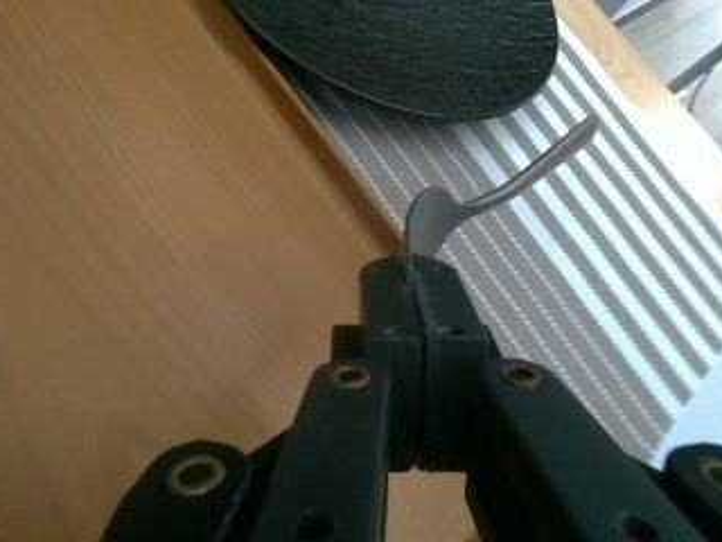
In this photo, of pixel (461, 446) and the striped mat at (608, 258), the more distant one is the striped mat at (608, 258).
From where the picture was taken, pixel (294, 107) is about twenty-one centimetres away.
The Euclidean distance from pixel (113, 407) to the striped mat at (608, 258) measures twenty-four centimetres.
Pixel (553, 416) is at a depth of six centimetres.
The z-distance from the camera to pixel (113, 407) is fifteen centimetres.
The straight-line distance between pixel (553, 416) and pixel (461, 446) is two centimetres.
